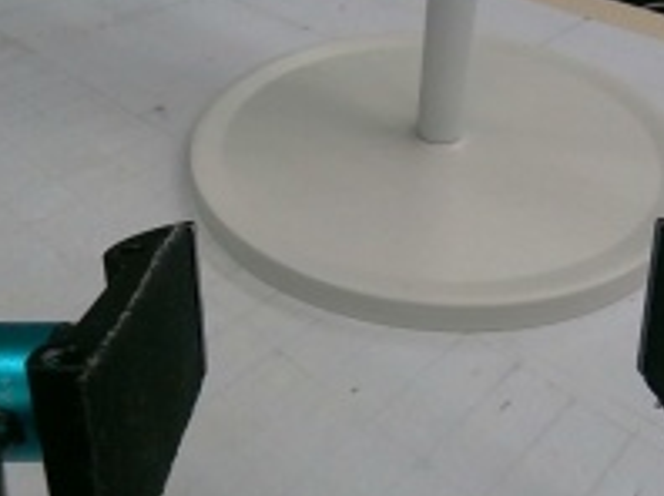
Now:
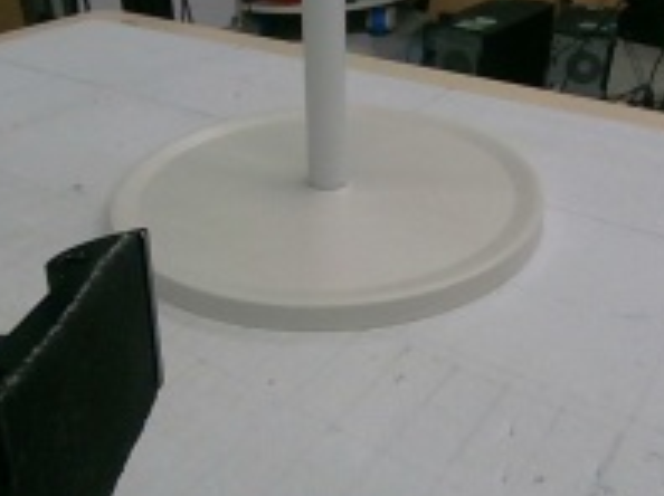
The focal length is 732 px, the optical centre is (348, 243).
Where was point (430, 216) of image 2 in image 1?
[558, 193]
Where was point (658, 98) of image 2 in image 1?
out of view
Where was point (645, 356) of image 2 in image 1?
out of view
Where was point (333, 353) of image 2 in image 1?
[429, 361]
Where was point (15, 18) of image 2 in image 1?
out of view
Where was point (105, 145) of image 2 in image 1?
[194, 58]
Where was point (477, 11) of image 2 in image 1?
out of view
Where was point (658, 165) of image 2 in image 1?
out of view
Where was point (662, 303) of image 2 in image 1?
out of view
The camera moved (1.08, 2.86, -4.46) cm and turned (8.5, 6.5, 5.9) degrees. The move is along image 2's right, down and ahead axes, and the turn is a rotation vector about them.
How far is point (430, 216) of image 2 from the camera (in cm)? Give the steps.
In image 1: (558, 193)
Lens distortion: small
With the camera's turn undone = (558, 193) rotated by (-8.5, -6.5, -5.9) degrees = (470, 285)
Parallax in y = 285 − 216 = 69 px
Pixels from centre = 285 − 243 = 42 px
Depth = (focal length × move down − pixels from centre × move ahead) ÷ parallax = (732 × 2.86 − 42 × (-4.46)) ÷ 69 = (2093.52 − (-187.32)) ÷ 69 = 2280.84 ÷ 69 = 33.1 cm
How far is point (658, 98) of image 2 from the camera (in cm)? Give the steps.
In image 1: out of view, so can't triangulate
Estimated depth ≈ 223.3 cm
